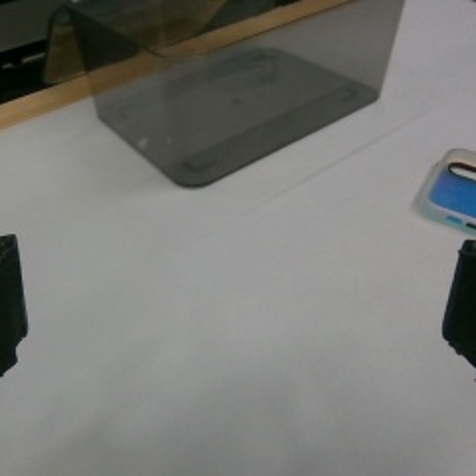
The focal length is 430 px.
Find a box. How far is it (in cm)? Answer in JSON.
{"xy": [221, 76], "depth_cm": 27.3}
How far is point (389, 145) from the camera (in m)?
0.342
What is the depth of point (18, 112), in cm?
47.2
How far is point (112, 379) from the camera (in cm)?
22.0
